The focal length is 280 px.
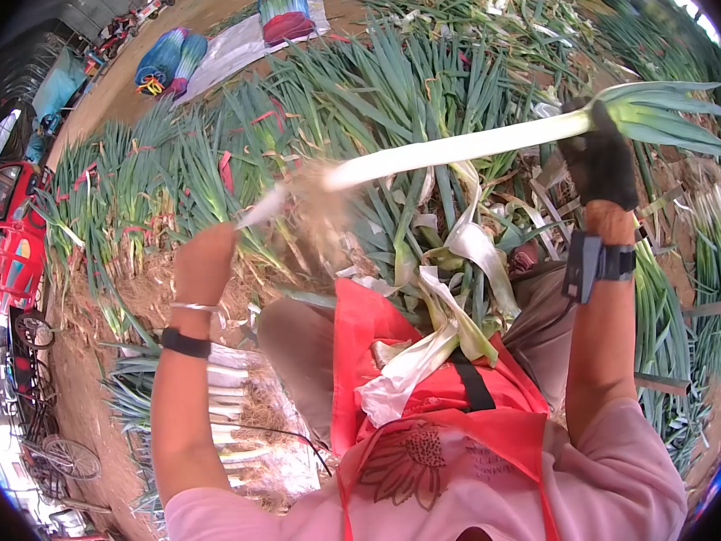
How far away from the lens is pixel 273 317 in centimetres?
44.4

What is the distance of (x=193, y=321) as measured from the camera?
0.281 meters

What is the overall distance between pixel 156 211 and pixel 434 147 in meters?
1.139

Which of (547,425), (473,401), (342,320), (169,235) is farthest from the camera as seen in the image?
(169,235)

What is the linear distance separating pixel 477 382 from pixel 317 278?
0.590 m

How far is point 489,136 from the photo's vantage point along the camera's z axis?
0.215 metres

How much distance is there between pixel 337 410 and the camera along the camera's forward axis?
378mm

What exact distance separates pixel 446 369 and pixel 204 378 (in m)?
0.369

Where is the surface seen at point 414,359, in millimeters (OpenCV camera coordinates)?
(90, 149, 439)

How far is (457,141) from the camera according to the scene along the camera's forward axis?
22.4cm

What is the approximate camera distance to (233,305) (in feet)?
3.015

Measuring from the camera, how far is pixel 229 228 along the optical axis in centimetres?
32.2

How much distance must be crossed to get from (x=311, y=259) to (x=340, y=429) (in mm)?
565

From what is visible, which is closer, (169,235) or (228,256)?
(228,256)

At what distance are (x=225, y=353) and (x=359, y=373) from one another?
719 millimetres

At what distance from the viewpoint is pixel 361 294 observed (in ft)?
1.693

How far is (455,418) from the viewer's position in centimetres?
21.1

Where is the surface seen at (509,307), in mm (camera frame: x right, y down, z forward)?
(379, 98, 632)

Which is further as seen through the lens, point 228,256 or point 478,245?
point 478,245

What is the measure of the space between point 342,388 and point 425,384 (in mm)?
125

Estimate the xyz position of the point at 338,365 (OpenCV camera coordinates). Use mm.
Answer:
(-32, 140, 389)

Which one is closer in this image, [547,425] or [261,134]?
[547,425]

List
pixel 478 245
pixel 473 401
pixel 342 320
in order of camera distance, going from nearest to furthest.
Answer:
1. pixel 473 401
2. pixel 342 320
3. pixel 478 245
